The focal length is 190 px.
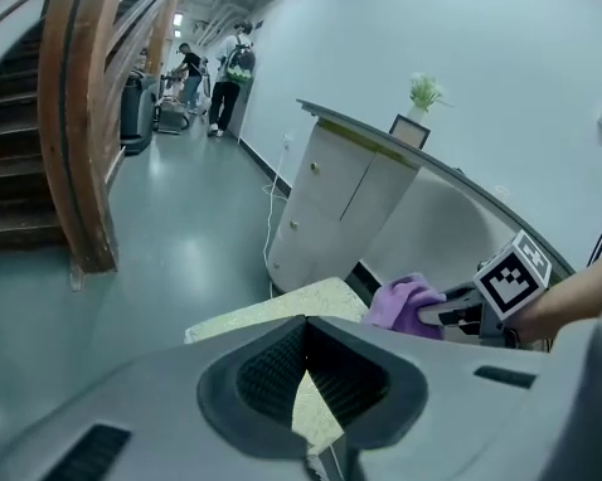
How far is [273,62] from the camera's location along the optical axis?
1.626m

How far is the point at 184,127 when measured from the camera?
7.319ft

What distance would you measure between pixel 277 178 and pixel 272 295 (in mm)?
1219

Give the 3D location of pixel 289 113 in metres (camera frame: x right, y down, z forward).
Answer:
(-0.110, -1.155, 1.516)

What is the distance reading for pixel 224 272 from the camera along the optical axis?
2.767 feet

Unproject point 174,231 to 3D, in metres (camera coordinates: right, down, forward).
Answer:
(-0.673, -0.041, 0.903)

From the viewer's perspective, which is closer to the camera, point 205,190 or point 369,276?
point 369,276

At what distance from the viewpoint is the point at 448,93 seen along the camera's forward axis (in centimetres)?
57.9

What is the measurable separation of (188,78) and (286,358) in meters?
4.190

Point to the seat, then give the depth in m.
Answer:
(273, 312), 0.321 m

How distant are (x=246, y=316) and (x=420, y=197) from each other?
0.882 meters

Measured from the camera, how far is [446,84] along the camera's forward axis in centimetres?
57.3

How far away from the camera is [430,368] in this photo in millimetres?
53

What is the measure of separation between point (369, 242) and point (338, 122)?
1.374 ft

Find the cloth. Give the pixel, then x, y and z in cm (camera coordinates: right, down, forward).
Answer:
(401, 305), at (16.8, 11.2, 29.4)

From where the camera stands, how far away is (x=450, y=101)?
586 millimetres

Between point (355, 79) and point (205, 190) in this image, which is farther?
point (205, 190)

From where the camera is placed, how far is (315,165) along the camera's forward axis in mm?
533

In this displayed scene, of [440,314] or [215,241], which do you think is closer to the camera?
[440,314]
